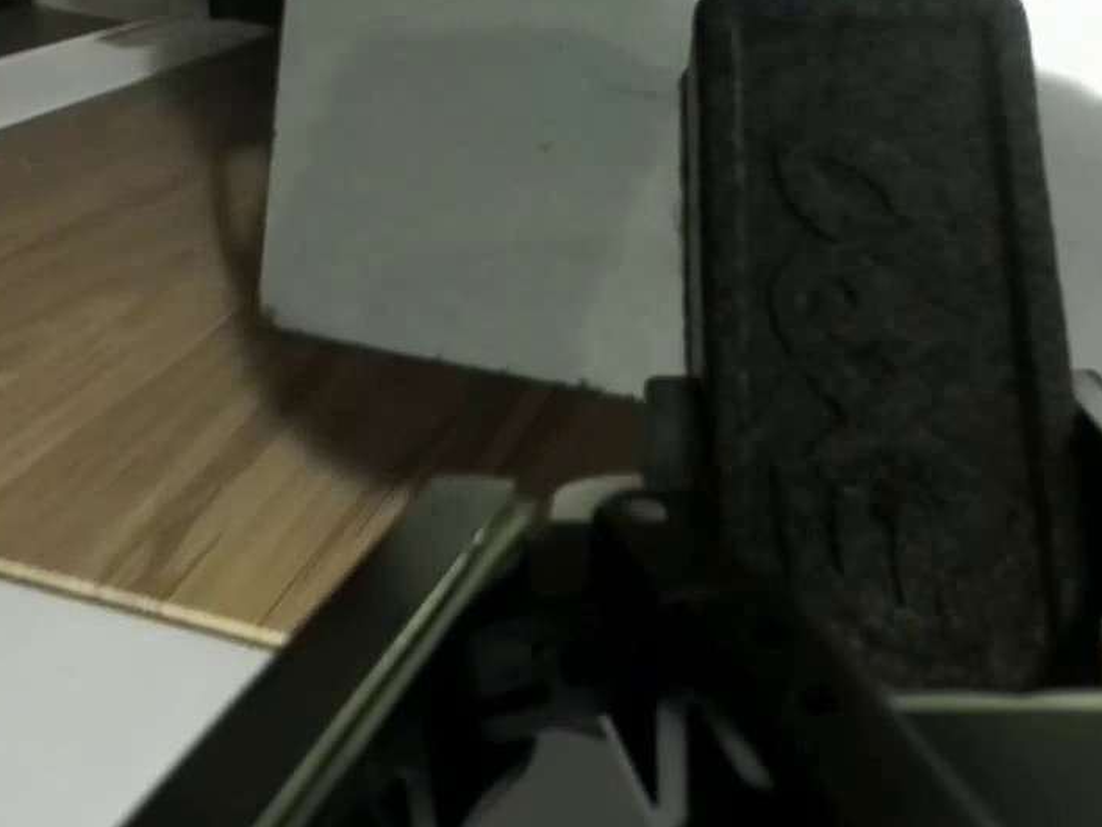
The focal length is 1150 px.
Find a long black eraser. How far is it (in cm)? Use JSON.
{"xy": [876, 235], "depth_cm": 15.8}
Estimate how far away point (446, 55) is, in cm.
27.5
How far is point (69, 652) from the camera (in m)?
0.41
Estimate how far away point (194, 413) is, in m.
0.55
